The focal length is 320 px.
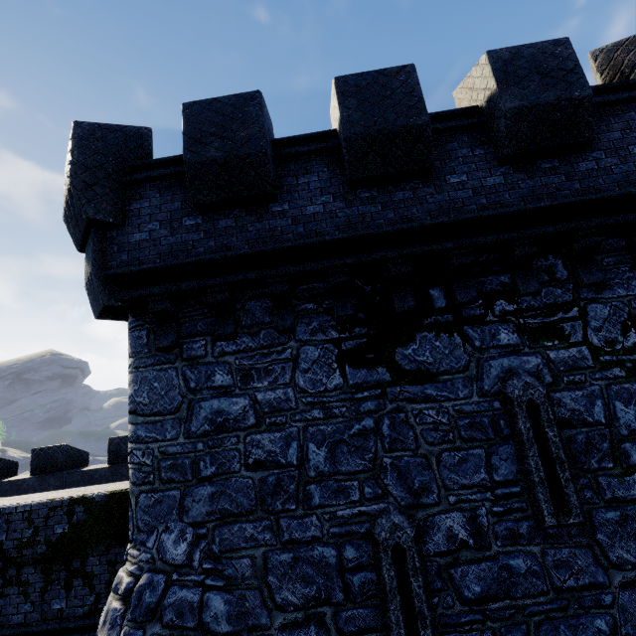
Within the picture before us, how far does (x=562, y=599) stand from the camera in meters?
4.31

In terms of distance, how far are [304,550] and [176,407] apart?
9.54 ft

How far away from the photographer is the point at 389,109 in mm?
5012

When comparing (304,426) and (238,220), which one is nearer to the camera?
(304,426)

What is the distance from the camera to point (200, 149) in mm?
5066

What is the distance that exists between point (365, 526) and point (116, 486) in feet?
21.8

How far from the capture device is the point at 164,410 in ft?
17.1

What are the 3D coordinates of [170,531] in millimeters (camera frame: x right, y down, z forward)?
(-2184, 3155, 4707)

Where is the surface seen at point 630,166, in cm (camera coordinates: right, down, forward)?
(502, -243, 511)

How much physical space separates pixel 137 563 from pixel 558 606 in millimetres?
5874

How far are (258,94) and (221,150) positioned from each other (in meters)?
1.18

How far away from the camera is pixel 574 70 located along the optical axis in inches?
195

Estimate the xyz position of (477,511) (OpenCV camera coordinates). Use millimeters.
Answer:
(2308, 2797, 4602)

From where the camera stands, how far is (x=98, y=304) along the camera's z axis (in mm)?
5316

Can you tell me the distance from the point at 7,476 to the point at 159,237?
46.9 feet

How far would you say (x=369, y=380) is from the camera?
5.11 meters

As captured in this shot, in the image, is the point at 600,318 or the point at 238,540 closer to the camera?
the point at 238,540

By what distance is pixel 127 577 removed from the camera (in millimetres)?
4582

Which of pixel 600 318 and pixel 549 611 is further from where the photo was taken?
pixel 600 318

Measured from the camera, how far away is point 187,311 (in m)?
5.55

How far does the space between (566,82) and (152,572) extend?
9501 mm
